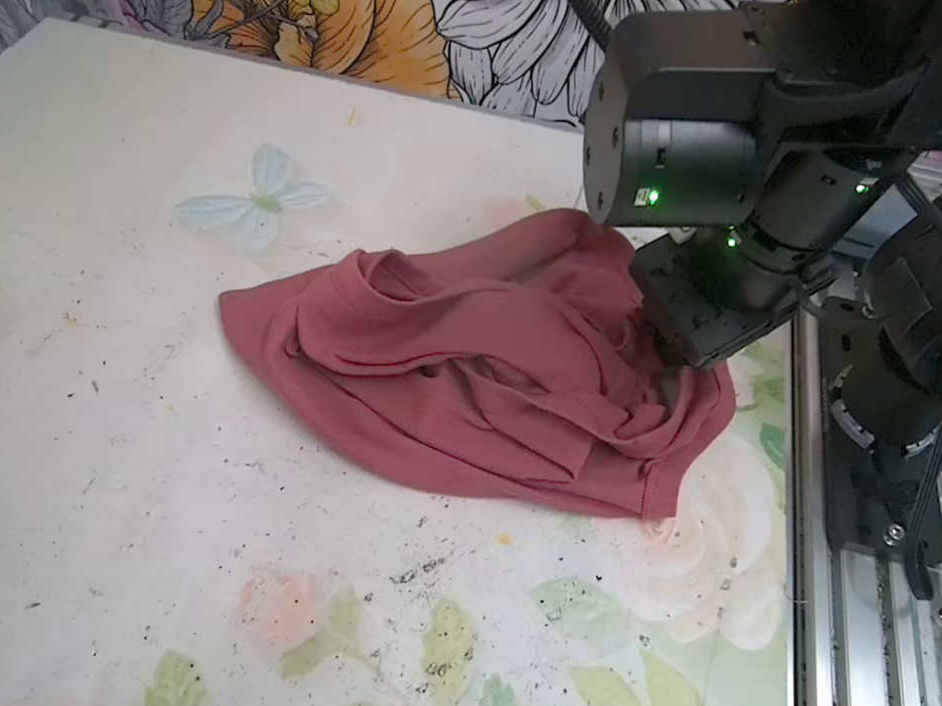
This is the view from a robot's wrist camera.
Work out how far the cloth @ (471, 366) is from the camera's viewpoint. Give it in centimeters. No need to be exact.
42

